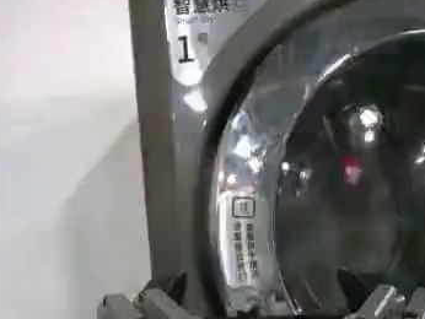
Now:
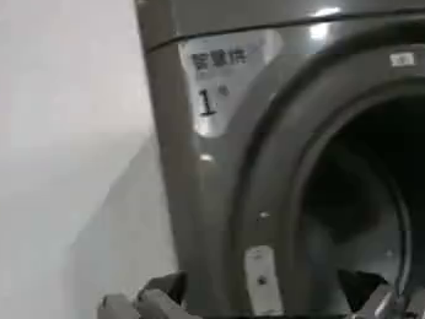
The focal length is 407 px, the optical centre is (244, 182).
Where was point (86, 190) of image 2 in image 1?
[87, 144]
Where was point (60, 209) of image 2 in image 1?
[61, 160]
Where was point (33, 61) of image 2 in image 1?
[41, 11]
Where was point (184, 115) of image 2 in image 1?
[164, 62]
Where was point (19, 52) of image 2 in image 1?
[27, 0]
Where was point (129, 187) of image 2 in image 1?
[129, 144]
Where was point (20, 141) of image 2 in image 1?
[24, 91]
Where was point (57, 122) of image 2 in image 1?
[61, 74]
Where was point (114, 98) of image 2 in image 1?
[120, 54]
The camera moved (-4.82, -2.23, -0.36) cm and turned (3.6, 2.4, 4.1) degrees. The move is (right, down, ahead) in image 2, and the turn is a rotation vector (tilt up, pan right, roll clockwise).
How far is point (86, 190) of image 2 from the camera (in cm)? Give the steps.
Match in image 1: (87, 144)
Lens distortion: small
Corrected for the turn = (87, 144) rotated by (-3.6, -2.4, -4.1) degrees = (66, 181)
Parallax in x = 66 − 86 = -20 px
Pixels from centre = 66 − 244 = -178 px
Depth = (focal length × move right − pixels from centre × move ahead) / parallax = (407 × (-4.82) − (-178) × (-0.36)) / (-20) = (-1961.74 − 64.08) / (-20) = -2025.82 / (-20) = 101.3 cm
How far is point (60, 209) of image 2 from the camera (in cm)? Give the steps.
Match in image 1: (61, 160)
Lens distortion: small
Corrected for the turn = (61, 160) rotated by (-3.6, -2.4, -4.1) degrees = (40, 199)
Parallax in x = 40 − 60 = -20 px
Pixels from centre = 40 − 244 = -204 px
Depth = (focal length × move right − pixels from centre × move ahead) / parallax = (407 × (-4.82) − (-204) × (-0.36)) / (-20) = (-1961.74 − 73.44) / (-20) = -2035.18 / (-20) = 101.8 cm
